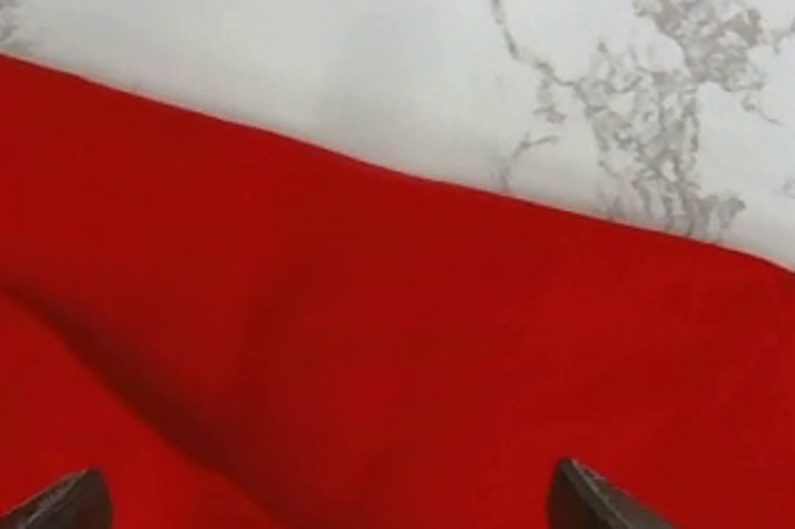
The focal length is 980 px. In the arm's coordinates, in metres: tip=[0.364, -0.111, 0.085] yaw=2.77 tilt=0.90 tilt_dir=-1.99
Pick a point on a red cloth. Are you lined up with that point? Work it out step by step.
Red cloth: pixel (324, 363)
Where the gripper would land if lowered straight down: (309, 463)
Error right in the picture ≈ 0.003 m
Error up in the picture ≈ 0.022 m
Picture right, in the arm's axes = (cos(yaw), sin(yaw)) = (cos(2.77), sin(2.77)) = (-0.932, 0.363)
Picture up, in the arm's axes = (-sin(yaw), cos(yaw)) = (-0.363, -0.932)
Move = error right · picture right + error up · picture up = 0.003 · (-0.932, 0.363) + 0.022 · (-0.363, -0.932) = (-0.011, -0.019) m
Goal = tip + move = (0.364, -0.111) + (-0.011, -0.019) = (0.353, -0.130) m
Distance to move = √((-0.011)² + (-0.019)²) = 0.022 m
Lined up (within 0.02 m)? 0.022 ≥ 0.02, so no
